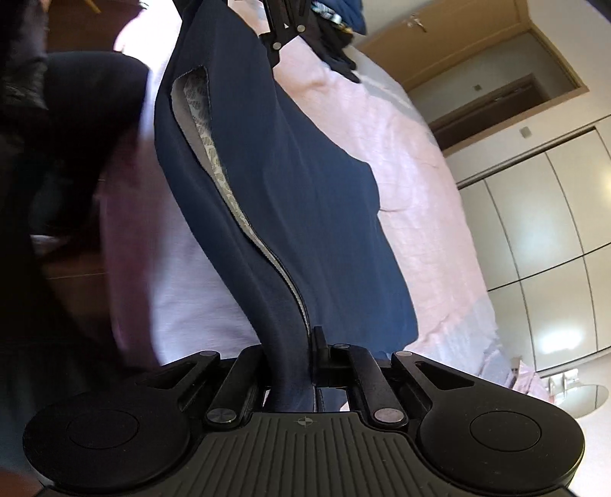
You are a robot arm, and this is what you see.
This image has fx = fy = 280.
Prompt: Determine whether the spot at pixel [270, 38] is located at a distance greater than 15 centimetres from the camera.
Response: Yes

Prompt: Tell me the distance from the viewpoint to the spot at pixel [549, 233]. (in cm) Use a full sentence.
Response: The camera is separated from the spot at pixel [549, 233] by 142.8 centimetres.

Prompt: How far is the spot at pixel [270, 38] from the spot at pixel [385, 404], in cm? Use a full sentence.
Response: The Euclidean distance from the spot at pixel [270, 38] to the spot at pixel [385, 404] measures 32.3 centimetres.

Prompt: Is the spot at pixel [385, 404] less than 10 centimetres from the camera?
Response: Yes

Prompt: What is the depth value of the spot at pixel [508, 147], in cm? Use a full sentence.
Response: The spot at pixel [508, 147] lies at roughly 154.6 centimetres from the camera.

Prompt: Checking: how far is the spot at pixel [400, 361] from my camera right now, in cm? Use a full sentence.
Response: In this image, the depth of the spot at pixel [400, 361] is roughly 8.5 centimetres.

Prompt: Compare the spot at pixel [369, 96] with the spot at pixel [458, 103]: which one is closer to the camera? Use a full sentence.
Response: Measured from the camera, the closer of the spot at pixel [369, 96] and the spot at pixel [458, 103] is the spot at pixel [369, 96].

